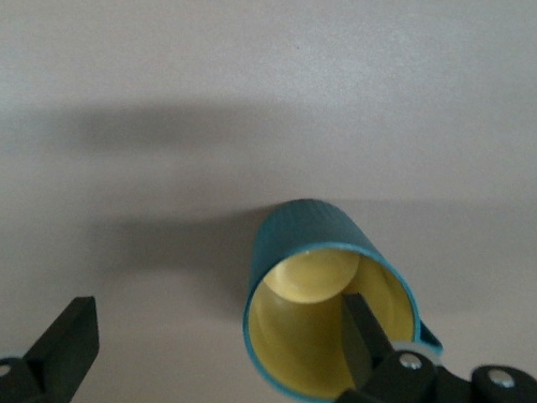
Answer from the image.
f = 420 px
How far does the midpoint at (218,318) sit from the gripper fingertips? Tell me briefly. The gap from the gripper tips to the midpoint at (218,318) is around 137 mm.
